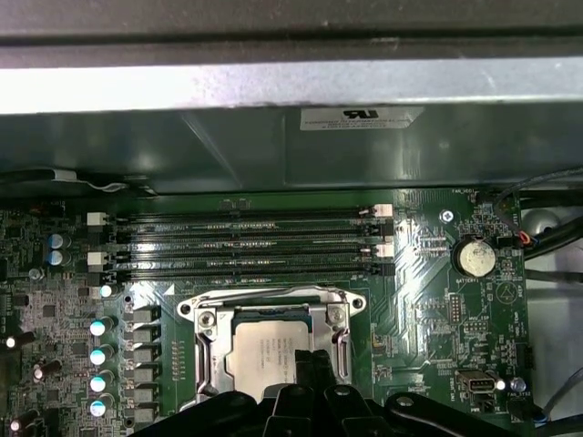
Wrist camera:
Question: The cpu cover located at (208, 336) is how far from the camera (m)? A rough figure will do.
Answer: 0.19 metres

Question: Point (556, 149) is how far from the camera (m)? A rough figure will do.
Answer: 0.13 metres

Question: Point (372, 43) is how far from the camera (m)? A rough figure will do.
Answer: 0.05 metres

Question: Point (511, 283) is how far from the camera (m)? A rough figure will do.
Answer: 0.20 metres

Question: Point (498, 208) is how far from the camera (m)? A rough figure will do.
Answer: 0.20 metres

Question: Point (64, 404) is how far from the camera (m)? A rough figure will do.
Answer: 0.19 metres

